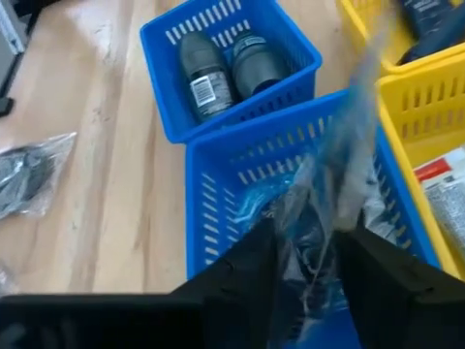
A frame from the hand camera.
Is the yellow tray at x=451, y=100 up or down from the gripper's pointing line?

up

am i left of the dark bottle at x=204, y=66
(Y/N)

N

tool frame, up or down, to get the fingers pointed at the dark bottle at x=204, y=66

up

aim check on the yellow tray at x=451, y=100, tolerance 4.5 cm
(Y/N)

N

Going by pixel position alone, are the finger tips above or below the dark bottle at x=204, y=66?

below

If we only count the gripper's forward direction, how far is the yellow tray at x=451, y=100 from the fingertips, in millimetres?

98 mm

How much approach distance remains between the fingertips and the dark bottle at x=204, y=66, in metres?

0.175 m

